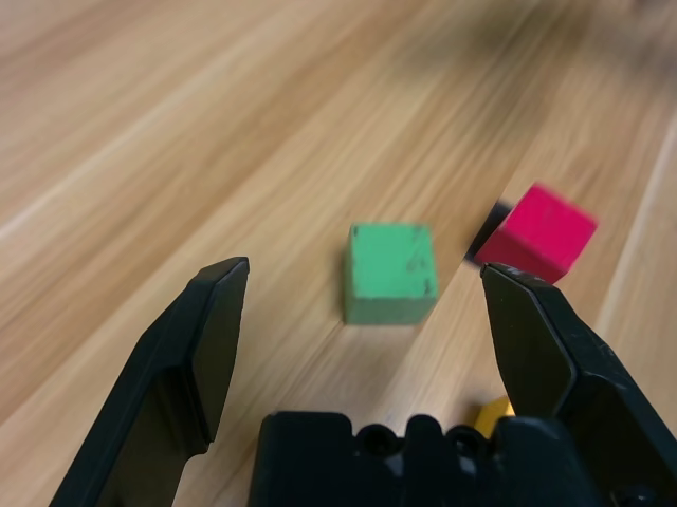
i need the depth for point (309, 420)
0.064 meters.
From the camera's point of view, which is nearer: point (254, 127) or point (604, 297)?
Point (604, 297).
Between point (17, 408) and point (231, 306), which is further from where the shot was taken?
Point (17, 408).
